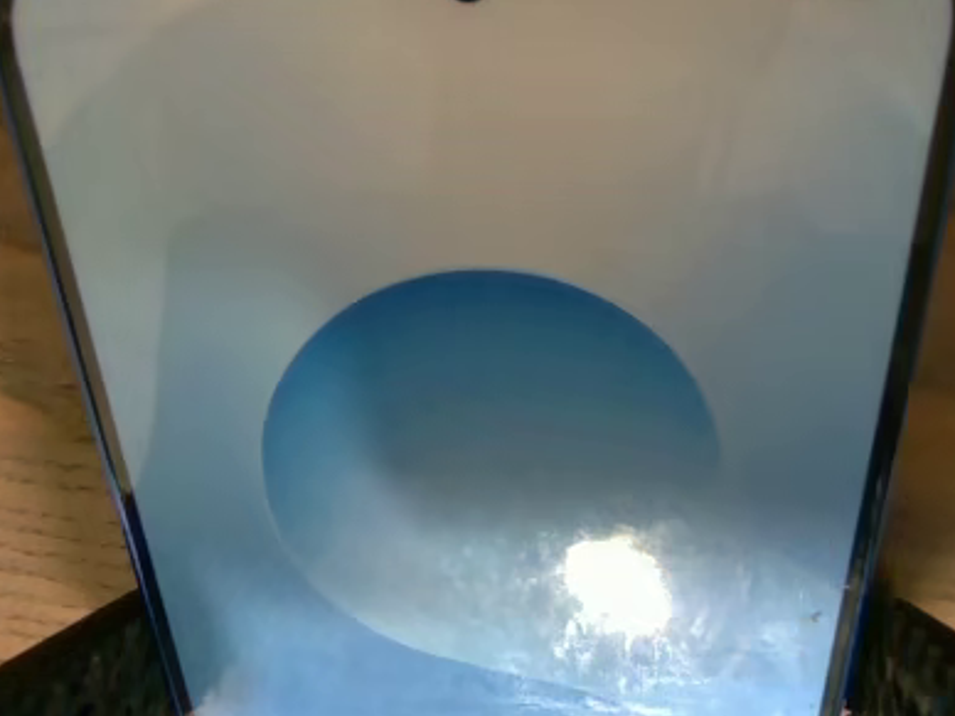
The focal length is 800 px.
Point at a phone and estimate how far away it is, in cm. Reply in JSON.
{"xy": [491, 171], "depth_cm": 6.6}
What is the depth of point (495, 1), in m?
0.060
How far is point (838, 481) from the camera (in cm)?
7.7
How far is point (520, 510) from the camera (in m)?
0.079
